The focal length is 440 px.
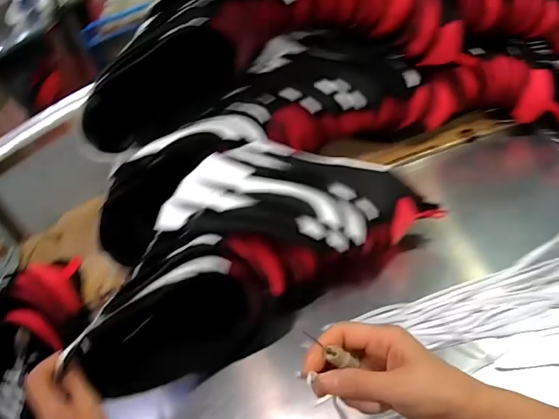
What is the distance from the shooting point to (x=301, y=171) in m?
0.50

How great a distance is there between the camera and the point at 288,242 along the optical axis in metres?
0.49

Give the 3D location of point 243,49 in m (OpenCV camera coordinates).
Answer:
(-0.059, -0.228, 0.595)

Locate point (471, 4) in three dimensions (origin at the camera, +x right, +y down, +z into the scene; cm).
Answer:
(28.3, -33.0, 58.1)

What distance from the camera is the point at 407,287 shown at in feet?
2.01

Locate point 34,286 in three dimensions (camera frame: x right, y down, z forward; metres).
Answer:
(-0.338, 0.094, 0.516)

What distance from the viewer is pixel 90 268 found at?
24.97 inches

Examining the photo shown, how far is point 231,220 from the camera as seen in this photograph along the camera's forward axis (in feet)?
1.55

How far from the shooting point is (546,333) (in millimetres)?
443

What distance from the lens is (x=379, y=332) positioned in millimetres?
287

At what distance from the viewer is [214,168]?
50.6 cm

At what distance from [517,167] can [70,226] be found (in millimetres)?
831

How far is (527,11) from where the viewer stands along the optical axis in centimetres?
59.1
